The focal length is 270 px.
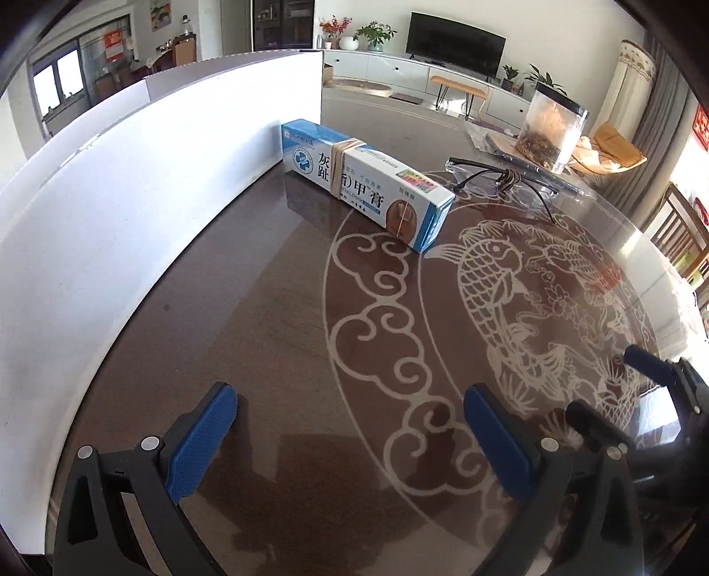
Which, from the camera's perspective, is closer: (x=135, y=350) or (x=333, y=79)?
(x=135, y=350)

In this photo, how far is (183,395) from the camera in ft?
0.364

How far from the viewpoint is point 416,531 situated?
0.087 meters

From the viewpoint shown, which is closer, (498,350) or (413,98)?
(498,350)

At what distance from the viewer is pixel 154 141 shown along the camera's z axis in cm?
9.4

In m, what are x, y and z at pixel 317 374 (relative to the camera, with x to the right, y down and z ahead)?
(-0.014, 0.031, 0.123)

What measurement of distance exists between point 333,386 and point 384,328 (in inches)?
1.57

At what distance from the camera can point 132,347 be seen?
119 millimetres

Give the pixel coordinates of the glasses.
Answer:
[501,182]

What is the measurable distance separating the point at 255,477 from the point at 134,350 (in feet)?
0.318

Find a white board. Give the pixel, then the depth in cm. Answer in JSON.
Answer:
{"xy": [133, 200], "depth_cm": 10.0}

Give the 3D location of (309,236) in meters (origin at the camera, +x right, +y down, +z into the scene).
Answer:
(-0.024, -0.045, 0.168)

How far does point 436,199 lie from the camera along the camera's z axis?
0.135m

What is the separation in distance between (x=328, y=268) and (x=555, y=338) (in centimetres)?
15.6

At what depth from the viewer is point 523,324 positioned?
0.477 ft

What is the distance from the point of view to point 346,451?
106mm

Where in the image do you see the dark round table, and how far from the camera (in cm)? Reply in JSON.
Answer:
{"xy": [275, 319], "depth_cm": 13.6}

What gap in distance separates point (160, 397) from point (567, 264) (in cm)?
31.0

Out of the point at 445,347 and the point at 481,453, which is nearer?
the point at 481,453

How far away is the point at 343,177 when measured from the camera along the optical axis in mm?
171
